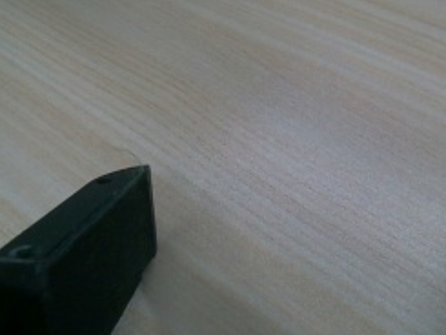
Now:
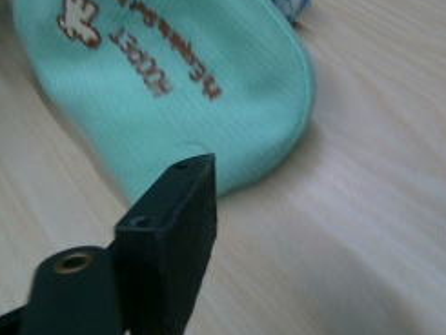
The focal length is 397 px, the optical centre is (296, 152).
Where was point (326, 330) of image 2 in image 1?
[205, 95]
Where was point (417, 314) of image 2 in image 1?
[298, 65]
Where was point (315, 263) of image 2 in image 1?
[186, 41]
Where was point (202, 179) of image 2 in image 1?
on the gripper
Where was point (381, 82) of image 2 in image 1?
out of view
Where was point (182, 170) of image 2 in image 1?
on the gripper
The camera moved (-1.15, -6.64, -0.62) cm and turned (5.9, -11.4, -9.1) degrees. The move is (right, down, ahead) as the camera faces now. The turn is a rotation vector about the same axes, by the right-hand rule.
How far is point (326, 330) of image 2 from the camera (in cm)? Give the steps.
In image 1: (205, 95)
Lens distortion: small
With the camera's turn undone = (205, 95) rotated by (-5.9, 11.4, 9.1) degrees = (292, 130)
Shift in y = 130 - 330 = -200 px
Pixels from centre = 130 - 152 = -22 px
Depth = (focal length × move down - pixels from centre × move ahead) / shift = (397 × (-6.64) - (-22) × (-0.62)) / (-200) = (-2636.08 - 13.64) / (-200) = -2649.72 / (-200) = 13.2 cm
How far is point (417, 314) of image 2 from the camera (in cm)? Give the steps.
In image 1: (298, 65)
Lens distortion: small
With the camera's turn undone = (298, 65) rotated by (-5.9, 11.4, 9.1) degrees = (388, 113)
Shift in y = 113 - 314 = -201 px
Pixels from centre = 113 - 152 = -39 px
Depth = (focal length × move down - pixels from centre × move ahead) / shift = (397 × (-6.64) - (-39) × (-0.62)) / (-201) = (-2636.08 - 24.18) / (-201) = -2660.26 / (-201) = 13.2 cm
